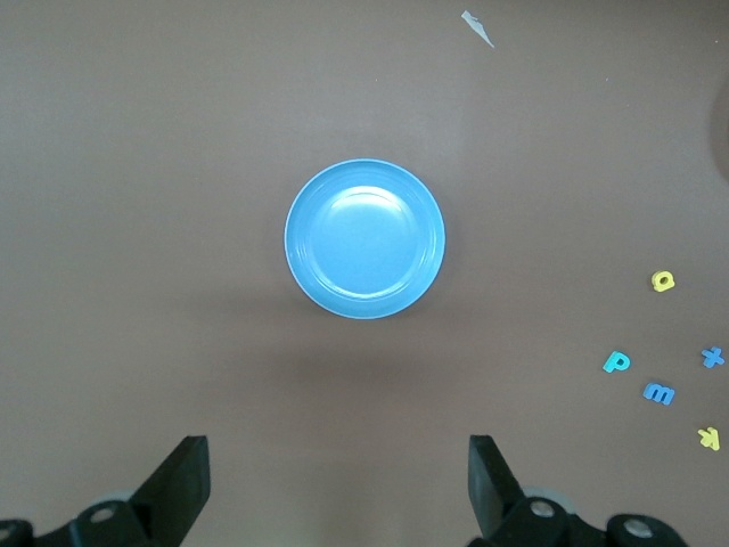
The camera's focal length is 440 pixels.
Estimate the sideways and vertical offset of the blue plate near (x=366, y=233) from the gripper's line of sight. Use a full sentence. Aligning the claw with the blue plate in the gripper's own frame takes 0.7 centimetres right and 8.5 centimetres up.
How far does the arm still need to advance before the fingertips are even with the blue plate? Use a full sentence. The along-axis distance from the fingertips to the blue plate works out to 40.6 centimetres.
